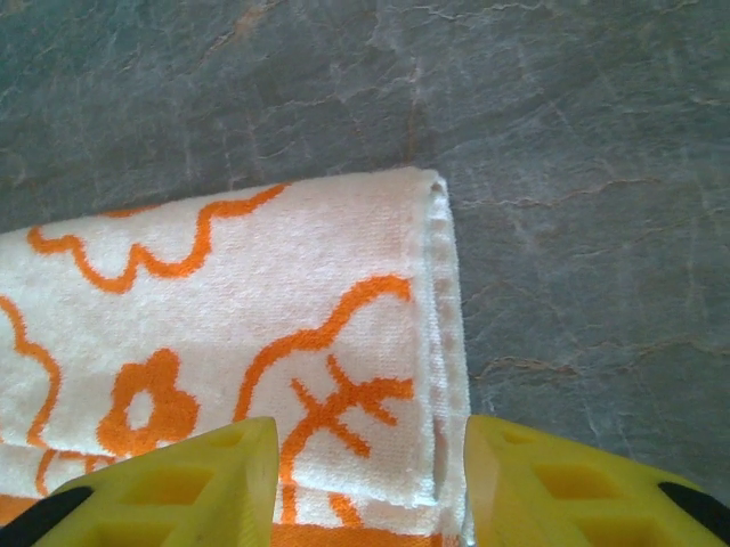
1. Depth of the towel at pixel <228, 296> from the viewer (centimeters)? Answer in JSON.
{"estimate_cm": 16.4}
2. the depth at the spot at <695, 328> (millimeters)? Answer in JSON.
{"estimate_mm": 131}
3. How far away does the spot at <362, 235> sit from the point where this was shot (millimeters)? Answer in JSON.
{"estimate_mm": 144}
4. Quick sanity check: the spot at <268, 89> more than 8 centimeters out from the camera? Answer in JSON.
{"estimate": true}
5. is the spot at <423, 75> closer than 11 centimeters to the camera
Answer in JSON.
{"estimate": false}
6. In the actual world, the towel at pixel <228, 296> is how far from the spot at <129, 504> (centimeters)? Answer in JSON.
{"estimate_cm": 10.8}
